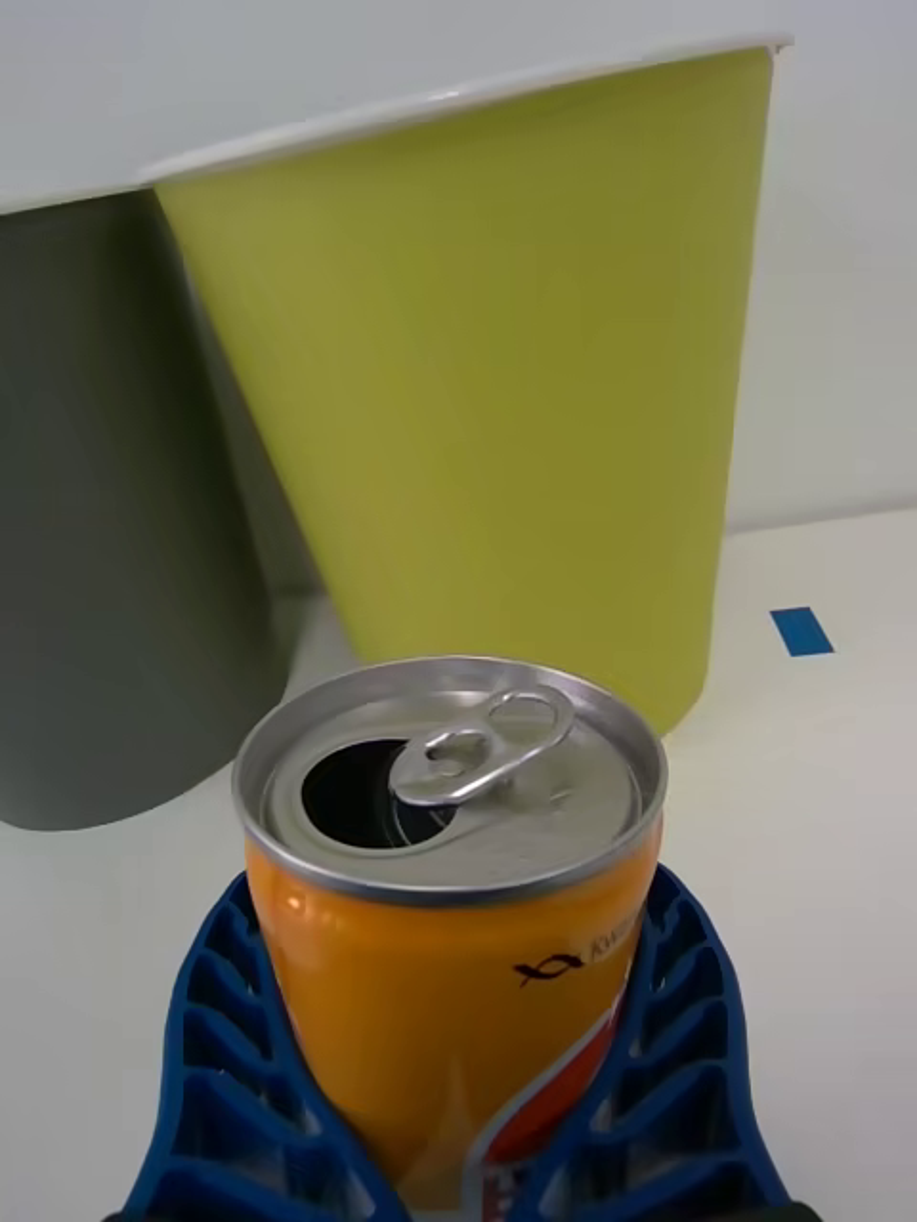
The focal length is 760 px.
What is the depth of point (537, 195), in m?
0.175
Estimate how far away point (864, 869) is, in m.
0.239
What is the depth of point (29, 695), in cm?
28.4
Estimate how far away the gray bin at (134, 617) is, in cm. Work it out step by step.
Physical size ≈ 24.0 cm
Edge pixels: (142, 193), (142, 808)
Apparent size = 808 - 193 = 615 px
Depth = focal length × physical size / apparent size = 760 × 24.0 / 615 = 29.7 cm
